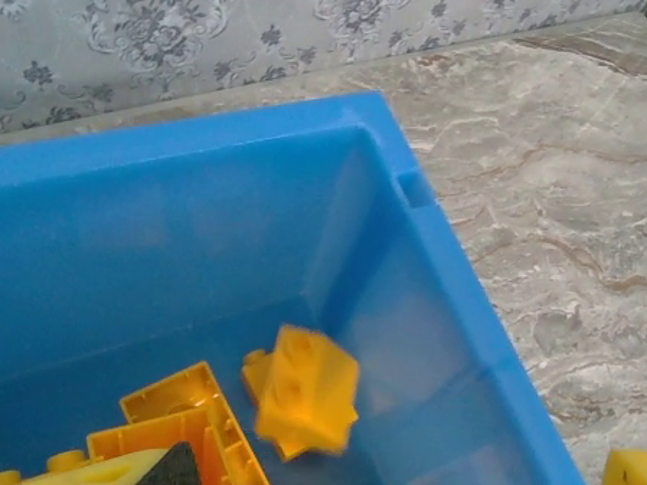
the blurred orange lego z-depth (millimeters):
205
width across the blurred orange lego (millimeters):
42
